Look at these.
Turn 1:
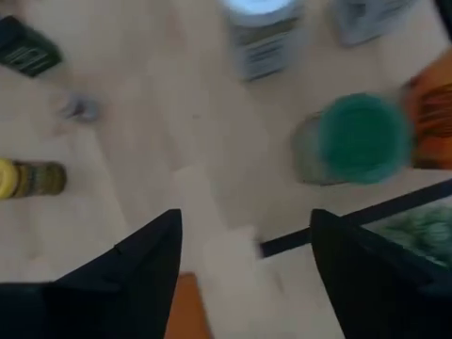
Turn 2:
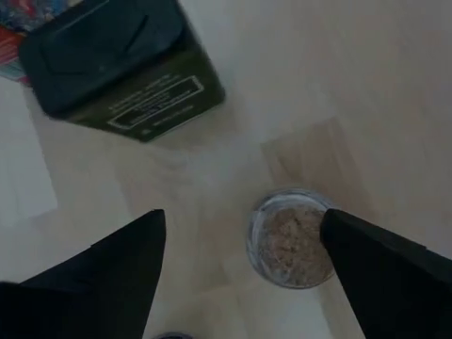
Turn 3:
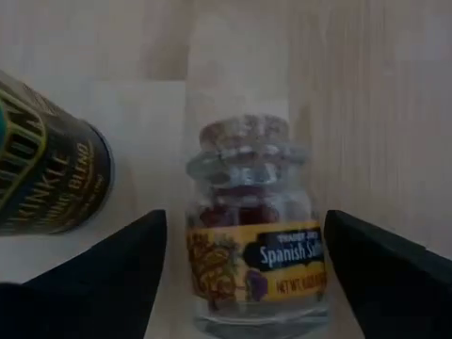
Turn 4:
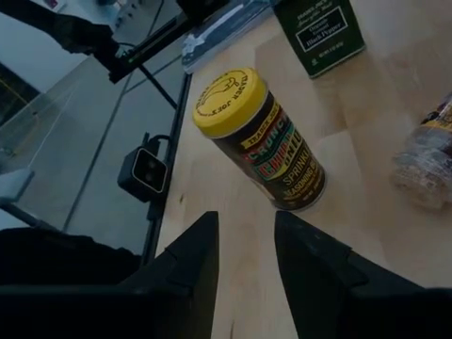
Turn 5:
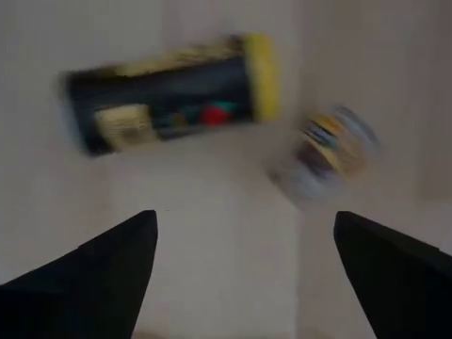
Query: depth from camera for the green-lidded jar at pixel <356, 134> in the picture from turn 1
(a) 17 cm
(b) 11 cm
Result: a
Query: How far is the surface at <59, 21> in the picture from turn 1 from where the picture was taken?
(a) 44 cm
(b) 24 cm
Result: a
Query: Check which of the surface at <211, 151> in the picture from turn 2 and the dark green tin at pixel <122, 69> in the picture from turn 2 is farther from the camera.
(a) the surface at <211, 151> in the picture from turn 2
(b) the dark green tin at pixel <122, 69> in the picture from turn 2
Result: a
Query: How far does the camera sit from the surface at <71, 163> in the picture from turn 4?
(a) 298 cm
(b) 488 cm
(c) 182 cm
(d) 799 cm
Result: a
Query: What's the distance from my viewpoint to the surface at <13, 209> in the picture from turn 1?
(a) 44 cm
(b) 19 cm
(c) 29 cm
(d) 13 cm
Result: a
